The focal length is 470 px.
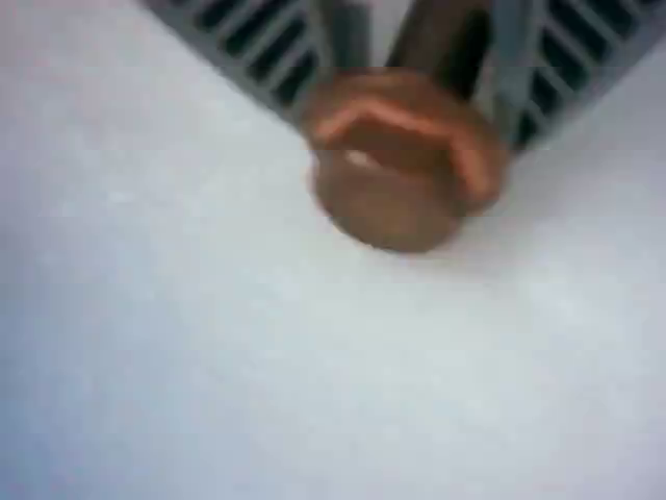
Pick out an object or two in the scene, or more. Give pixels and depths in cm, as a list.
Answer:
- copper bolt (401,168): 6.5 cm

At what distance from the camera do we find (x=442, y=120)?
0.066 m

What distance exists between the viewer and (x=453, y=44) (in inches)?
3.06

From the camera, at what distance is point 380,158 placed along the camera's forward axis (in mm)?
65
